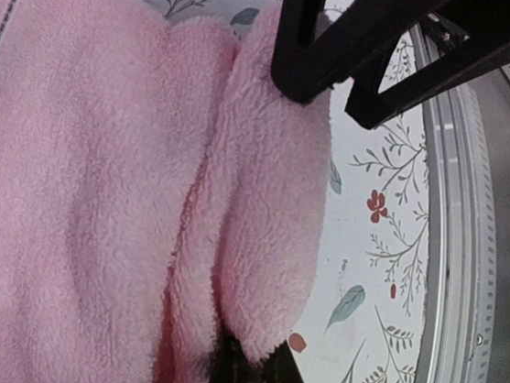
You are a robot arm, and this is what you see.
If objects are stored in an array ordered by image column, with index 0 at the left, which gets index 0: the thick lip @ (266, 204) or the metal rail @ (477, 250)?
the thick lip
To move the metal rail @ (477, 250) to the centre of the picture, should it be slid left or right?
left
To make 'the metal rail @ (477, 250) is ___ the camera than the thick lip @ (266, 204)' true, which would you put in the blank, farther from or closer to?
farther from
